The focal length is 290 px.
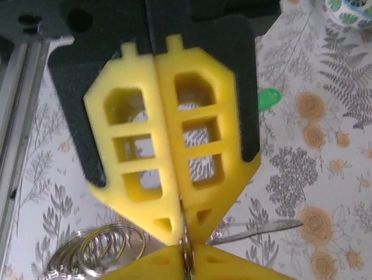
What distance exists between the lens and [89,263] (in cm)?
26.6

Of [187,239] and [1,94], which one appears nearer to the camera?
[187,239]

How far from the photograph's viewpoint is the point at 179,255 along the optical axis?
0.08 m

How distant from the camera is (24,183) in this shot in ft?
0.92

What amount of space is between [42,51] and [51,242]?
0.21m

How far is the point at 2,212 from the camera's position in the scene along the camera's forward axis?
0.898 ft

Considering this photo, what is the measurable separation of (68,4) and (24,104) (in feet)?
0.90

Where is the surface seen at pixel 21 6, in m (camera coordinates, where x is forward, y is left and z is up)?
(0.078, 0.044, 0.035)

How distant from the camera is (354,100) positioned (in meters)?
0.39

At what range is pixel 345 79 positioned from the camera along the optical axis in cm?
39.8

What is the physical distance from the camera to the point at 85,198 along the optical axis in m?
0.29

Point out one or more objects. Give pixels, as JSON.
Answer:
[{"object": "keyring", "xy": [185, 245]}]

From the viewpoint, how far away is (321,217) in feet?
1.06

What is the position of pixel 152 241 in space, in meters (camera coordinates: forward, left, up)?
(0.283, 0.033, -0.099)

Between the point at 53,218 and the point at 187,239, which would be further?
the point at 53,218

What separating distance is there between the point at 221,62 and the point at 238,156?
2.7 centimetres

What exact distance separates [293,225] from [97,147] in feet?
0.94

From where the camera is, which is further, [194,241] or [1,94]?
[1,94]
